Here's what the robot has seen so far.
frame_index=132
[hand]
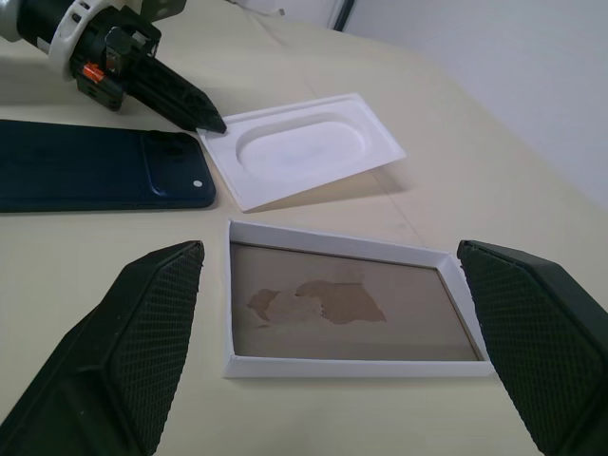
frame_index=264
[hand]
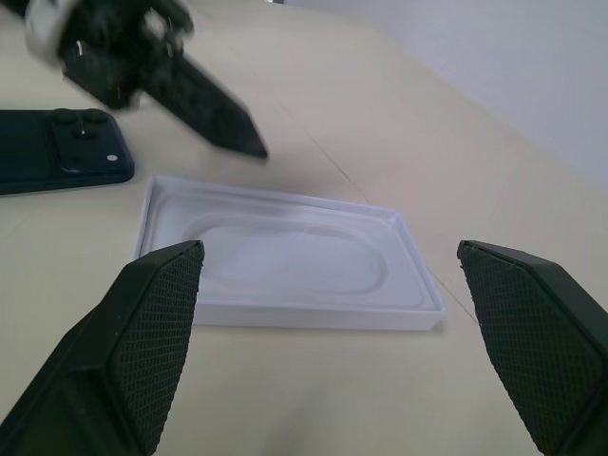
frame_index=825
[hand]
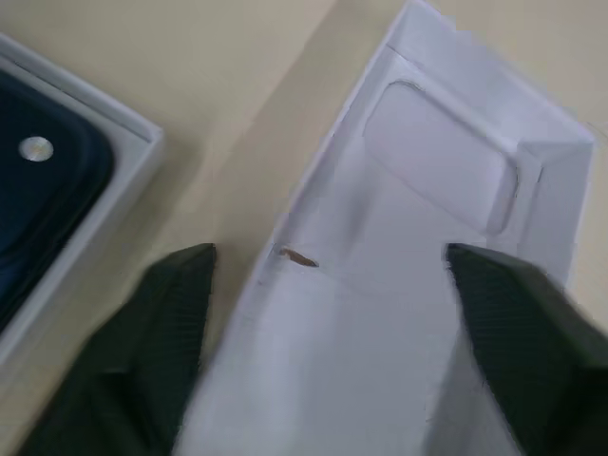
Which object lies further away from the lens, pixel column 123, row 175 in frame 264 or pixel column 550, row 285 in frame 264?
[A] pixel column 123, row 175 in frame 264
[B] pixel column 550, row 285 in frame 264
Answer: [A] pixel column 123, row 175 in frame 264
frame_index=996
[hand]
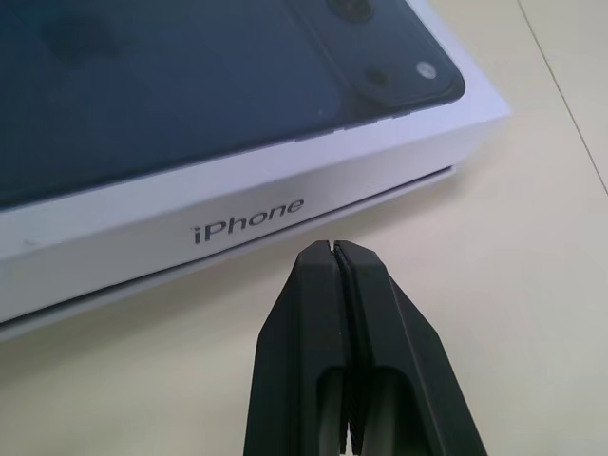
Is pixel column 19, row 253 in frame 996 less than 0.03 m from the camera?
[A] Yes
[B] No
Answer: [B] No
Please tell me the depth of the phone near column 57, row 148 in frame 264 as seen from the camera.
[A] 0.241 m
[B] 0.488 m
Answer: [A] 0.241 m
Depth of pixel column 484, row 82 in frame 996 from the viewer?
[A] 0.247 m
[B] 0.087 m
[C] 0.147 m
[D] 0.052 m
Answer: [C] 0.147 m
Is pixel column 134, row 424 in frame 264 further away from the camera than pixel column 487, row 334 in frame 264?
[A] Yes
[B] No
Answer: [B] No
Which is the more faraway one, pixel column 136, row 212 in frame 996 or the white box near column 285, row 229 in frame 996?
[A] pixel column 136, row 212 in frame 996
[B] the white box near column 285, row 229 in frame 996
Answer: [B] the white box near column 285, row 229 in frame 996
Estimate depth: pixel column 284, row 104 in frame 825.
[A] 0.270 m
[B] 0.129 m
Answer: [B] 0.129 m
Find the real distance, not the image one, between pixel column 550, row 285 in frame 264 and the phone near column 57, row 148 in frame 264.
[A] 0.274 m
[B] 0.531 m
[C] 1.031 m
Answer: [A] 0.274 m
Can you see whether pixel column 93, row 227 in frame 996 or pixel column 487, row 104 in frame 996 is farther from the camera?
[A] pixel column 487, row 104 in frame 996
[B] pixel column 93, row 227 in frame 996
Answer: [A] pixel column 487, row 104 in frame 996
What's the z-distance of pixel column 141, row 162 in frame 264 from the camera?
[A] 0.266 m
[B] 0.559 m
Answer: [A] 0.266 m
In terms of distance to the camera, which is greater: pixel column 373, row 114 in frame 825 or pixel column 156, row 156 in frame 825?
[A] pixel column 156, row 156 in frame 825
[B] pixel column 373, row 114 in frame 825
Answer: [B] pixel column 373, row 114 in frame 825
